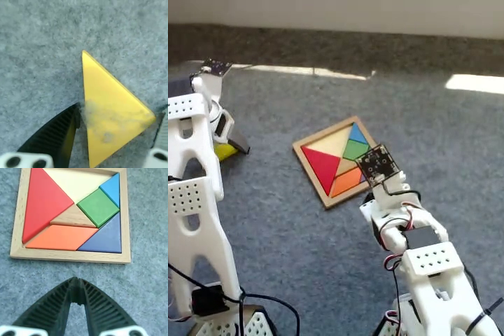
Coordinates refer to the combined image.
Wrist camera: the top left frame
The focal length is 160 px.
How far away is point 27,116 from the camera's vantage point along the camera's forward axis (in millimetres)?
112

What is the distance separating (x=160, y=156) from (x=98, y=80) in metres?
0.05

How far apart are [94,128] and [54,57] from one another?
0.05 meters

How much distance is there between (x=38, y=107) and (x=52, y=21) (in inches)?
2.20

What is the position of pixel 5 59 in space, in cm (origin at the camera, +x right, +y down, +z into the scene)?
(-4.7, -1.5, 9.8)

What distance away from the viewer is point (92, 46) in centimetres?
9.2

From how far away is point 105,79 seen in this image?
0.311 ft

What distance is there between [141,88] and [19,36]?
0.263 ft

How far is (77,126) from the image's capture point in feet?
0.37

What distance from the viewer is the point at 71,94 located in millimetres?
104

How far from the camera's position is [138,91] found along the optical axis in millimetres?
101

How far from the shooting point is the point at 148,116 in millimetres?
101

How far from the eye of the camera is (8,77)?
0.333ft

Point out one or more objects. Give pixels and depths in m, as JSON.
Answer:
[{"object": "yellow triangle", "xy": [111, 116], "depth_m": 0.102}]

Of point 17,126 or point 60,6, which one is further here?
point 17,126

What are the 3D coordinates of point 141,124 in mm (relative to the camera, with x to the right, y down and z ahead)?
(37, 27, 102)

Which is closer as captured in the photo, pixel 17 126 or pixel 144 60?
pixel 144 60

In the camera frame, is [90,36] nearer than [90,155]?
Yes
